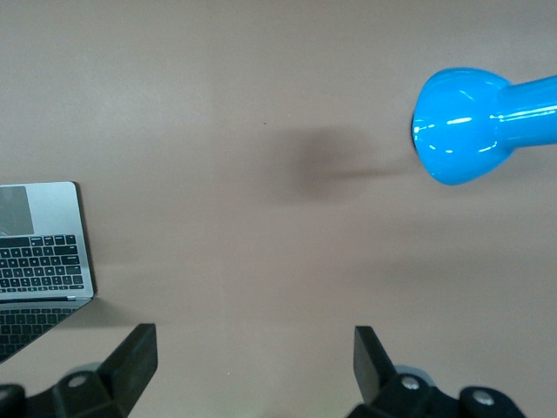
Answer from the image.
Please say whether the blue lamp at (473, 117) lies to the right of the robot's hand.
yep
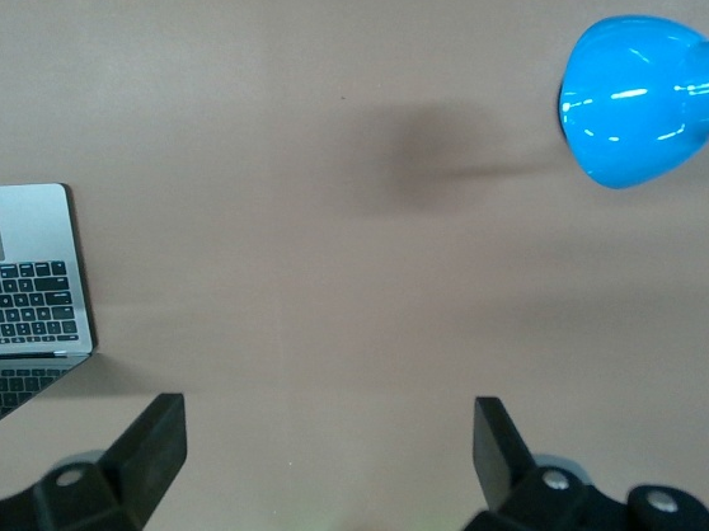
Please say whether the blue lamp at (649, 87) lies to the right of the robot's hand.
yep
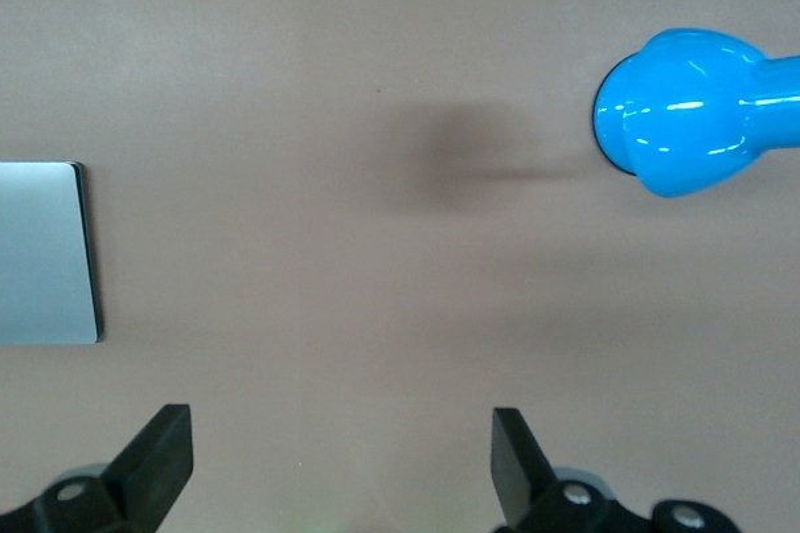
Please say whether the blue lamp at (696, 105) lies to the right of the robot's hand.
yep
